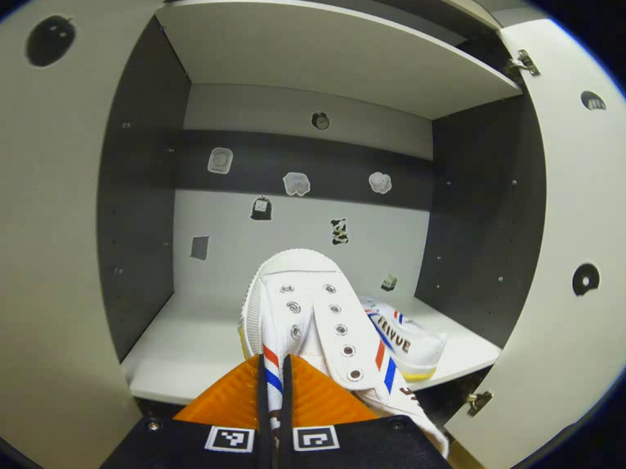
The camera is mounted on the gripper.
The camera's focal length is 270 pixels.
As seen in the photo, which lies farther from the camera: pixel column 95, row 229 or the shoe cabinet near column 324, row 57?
The shoe cabinet near column 324, row 57.
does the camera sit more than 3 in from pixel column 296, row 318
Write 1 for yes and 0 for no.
1
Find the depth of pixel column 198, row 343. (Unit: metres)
0.266 m.
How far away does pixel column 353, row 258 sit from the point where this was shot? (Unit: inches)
19.2 in.
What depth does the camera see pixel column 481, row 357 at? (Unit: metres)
0.262 m.
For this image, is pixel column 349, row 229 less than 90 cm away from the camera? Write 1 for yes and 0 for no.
1
